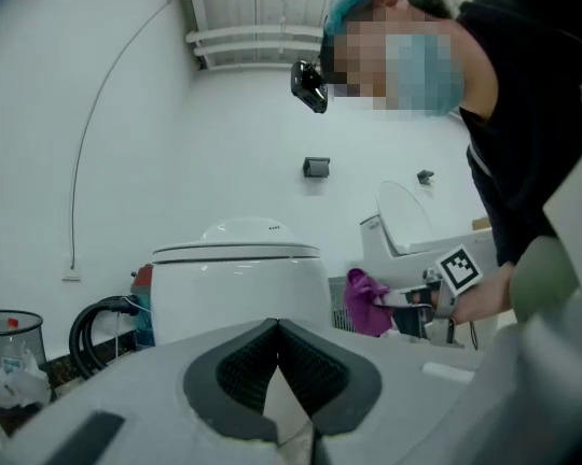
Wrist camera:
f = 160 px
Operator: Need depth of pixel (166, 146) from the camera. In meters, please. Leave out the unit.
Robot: 0.962
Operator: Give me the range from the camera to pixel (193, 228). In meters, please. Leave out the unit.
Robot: 0.959
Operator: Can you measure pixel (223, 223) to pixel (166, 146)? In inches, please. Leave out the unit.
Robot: 37.1
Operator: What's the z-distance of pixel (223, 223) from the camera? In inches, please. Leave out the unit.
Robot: 26.4
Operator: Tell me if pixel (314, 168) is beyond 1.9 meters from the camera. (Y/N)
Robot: N
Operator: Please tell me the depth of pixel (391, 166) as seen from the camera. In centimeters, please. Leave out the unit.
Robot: 127.9
